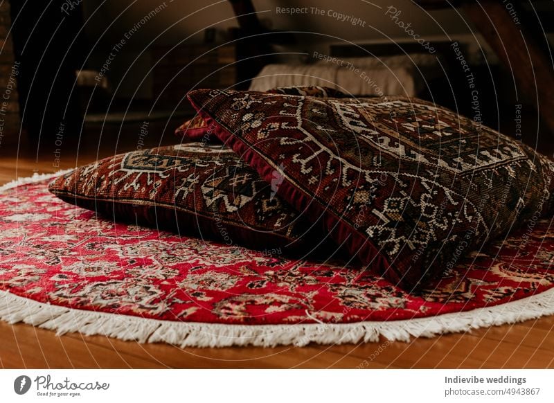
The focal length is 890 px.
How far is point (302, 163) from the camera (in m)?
1.209
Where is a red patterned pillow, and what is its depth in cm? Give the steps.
Location: (188, 195)
Endpoints: (59, 176), (319, 228)
Span in pixels = √((319 - 59)² + (228 - 176)²) = 265 px
Actual span ≈ 40.0 cm
Depth = focal length × actual span / span in pixels = 890 × 40.0 / 265 = 134.3 cm
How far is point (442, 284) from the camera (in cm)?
115.7
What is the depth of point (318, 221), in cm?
119.2
